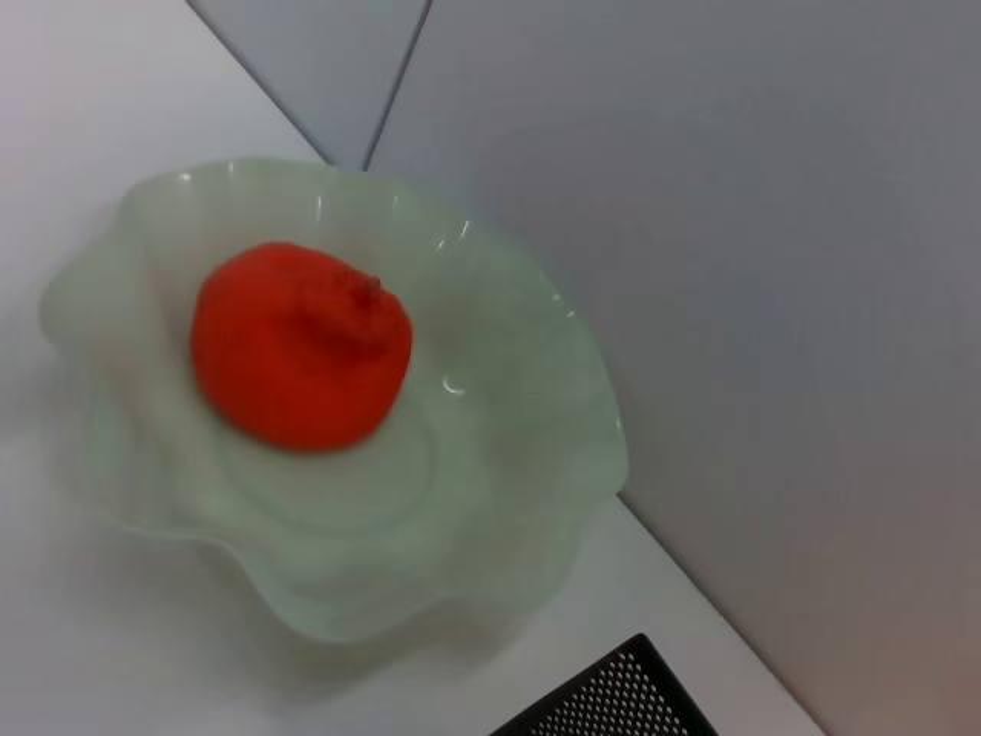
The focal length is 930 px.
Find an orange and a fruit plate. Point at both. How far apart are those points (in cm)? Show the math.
Orange: at (301, 364), depth ≈ 34.3 cm
Fruit plate: at (506, 459), depth ≈ 39.8 cm
Gap across the image ≈ 8.6 cm
Depth gap = 39.8 - 34.3 = 5.5 cm
Total distance = √(gap across the image² + depth gap²) = √(8.6² + 5.5²) = 10.2 cm
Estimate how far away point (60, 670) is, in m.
0.29
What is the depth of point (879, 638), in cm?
37.0
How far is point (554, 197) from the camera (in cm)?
40.6
